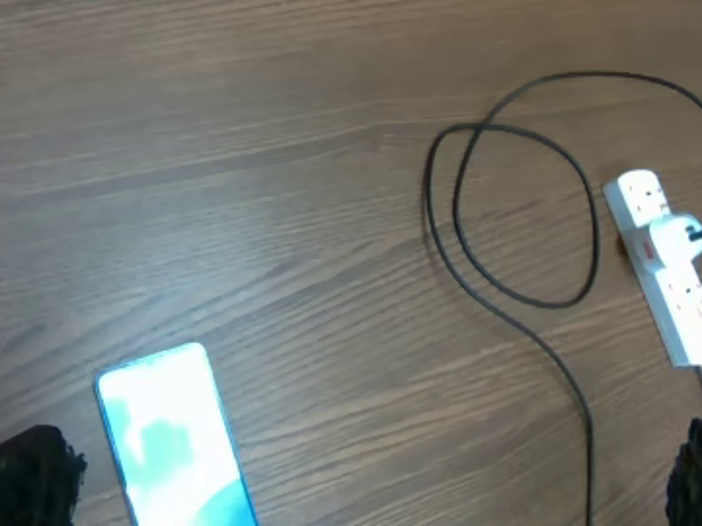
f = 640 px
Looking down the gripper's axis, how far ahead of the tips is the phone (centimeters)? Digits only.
25.6
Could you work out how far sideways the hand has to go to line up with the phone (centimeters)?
left 14.4
